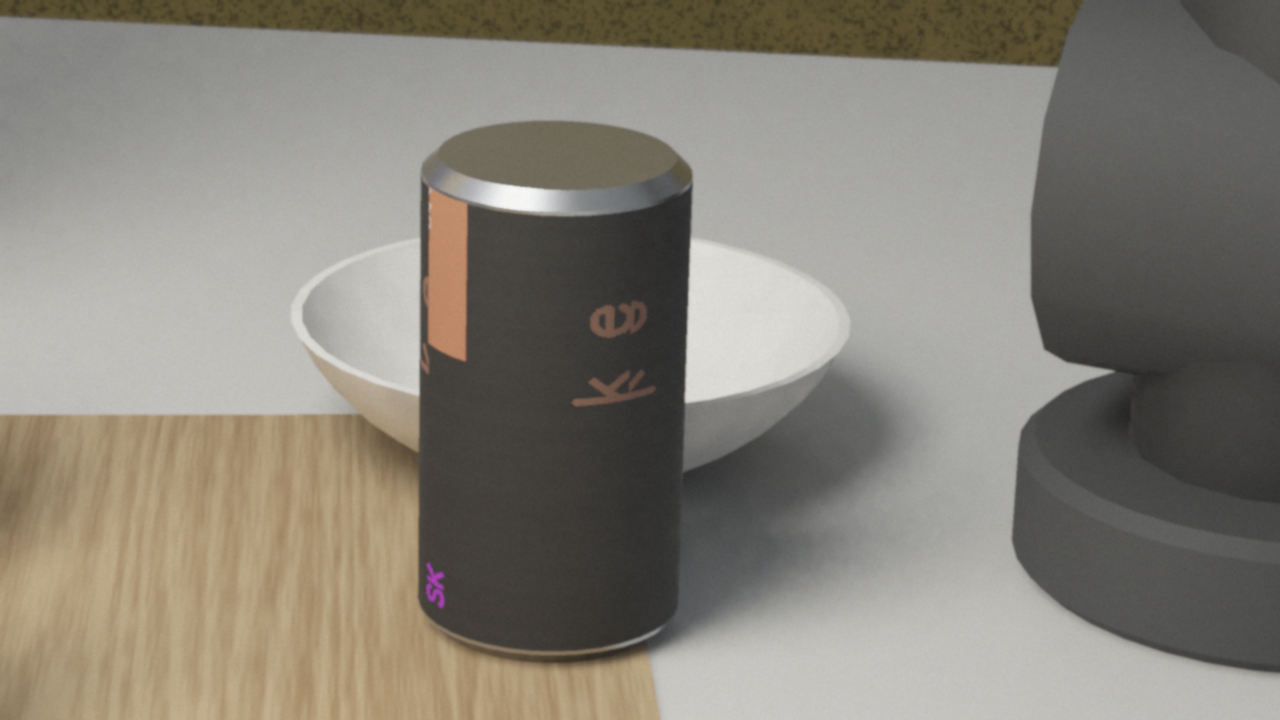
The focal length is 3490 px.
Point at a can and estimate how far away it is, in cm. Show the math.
Position in the image: (552, 387)
Opposite edges: (553, 662), (556, 121)
Size in pixels = sqrt((556 - 553)^2 + (662 - 121)^2) = 541 px
Actual size: about 13.4 cm
Depth = focal length * actual size / size in pixels = 3490 * 13.4 / 541 = 86.4 cm
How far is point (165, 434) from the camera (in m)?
0.99
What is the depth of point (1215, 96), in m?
0.85
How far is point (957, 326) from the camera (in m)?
1.10
